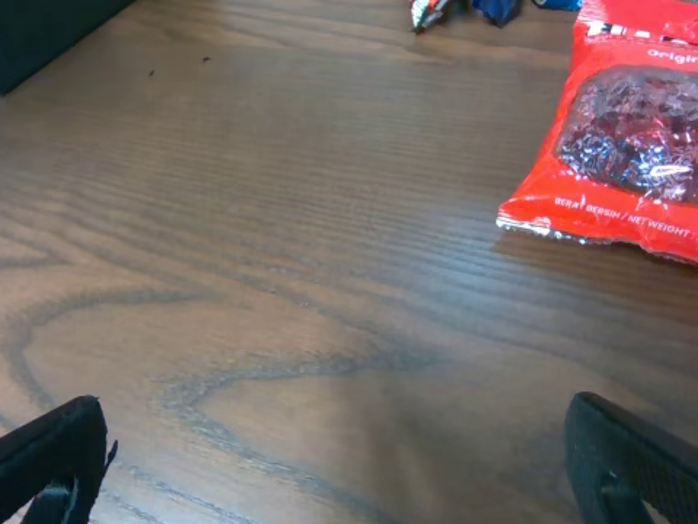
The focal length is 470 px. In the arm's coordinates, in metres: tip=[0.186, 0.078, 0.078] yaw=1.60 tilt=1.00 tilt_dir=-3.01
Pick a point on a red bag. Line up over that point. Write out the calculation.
Red bag: pixel (662, 175)
Where the gripper would land: (365, 488)
Gap right in the picture ≈ 0.121 m
Gap up in the picture ≈ 0.105 m
Picture right, in the arm's axes = (cos(yaw), sin(yaw)) = (cos(1.60), sin(1.60)) = (-0.029, 1.000)
Picture up, in the arm's axes = (-sin(yaw), cos(yaw)) = (-1.000, -0.029)
Move = gap right × picture right + gap up × picture up = 0.121 × (-0.029, 1.000) + 0.105 × (-1.000, -0.029) = (-0.109, 0.118) m
Target = tip + move = (0.186, 0.078) + (-0.109, 0.118) = (0.077, 0.196) m
Length of the move = √((-0.109)² + 0.118²) = 0.161 m
Lined up to begin with (within 0.02 m)? 0.161 ≥ 0.02, so no
